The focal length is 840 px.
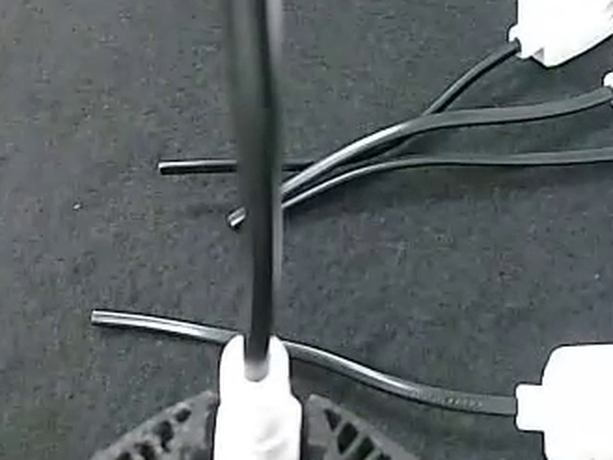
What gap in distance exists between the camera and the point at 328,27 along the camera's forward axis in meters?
0.293

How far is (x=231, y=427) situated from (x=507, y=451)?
117 millimetres

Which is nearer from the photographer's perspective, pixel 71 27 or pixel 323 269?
pixel 323 269

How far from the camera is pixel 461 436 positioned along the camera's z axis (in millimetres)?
216

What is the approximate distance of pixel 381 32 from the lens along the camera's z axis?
0.941 ft

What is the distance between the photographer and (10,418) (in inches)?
9.62

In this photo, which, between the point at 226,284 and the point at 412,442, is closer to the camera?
the point at 412,442

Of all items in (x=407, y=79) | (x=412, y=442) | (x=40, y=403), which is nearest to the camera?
(x=412, y=442)

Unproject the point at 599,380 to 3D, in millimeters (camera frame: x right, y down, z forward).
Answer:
(73, 38, 211)

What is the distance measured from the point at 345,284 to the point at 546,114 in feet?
0.258

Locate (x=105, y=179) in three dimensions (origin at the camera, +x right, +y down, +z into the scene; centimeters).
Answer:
(-6.6, -1.7, 28.0)

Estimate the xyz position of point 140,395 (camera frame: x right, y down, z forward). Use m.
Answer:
(-0.047, 0.047, 0.240)

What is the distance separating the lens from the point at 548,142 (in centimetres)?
25.3

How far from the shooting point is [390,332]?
0.234 m

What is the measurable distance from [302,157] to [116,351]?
0.272ft

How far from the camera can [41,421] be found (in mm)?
242

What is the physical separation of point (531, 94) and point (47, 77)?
0.168 m

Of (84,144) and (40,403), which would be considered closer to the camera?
(40,403)

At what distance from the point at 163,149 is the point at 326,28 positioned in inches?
2.74

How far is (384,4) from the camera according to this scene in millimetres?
293

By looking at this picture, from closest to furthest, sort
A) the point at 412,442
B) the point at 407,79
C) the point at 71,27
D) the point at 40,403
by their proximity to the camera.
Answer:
the point at 412,442
the point at 40,403
the point at 407,79
the point at 71,27

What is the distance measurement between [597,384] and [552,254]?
40mm

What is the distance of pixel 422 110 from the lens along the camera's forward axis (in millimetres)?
268
